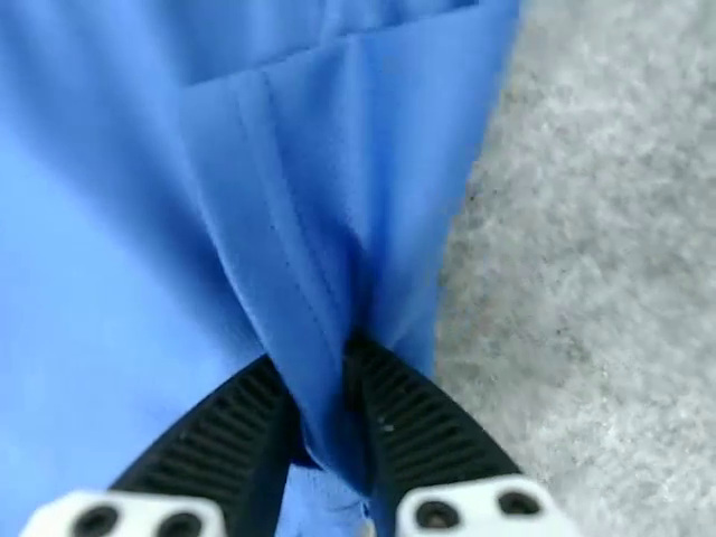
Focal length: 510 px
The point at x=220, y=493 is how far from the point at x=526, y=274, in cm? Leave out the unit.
8.5
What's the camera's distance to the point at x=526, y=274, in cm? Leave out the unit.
12.5
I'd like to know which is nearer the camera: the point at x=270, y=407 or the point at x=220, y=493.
point at x=220, y=493
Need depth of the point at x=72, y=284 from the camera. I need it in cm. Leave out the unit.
13.2
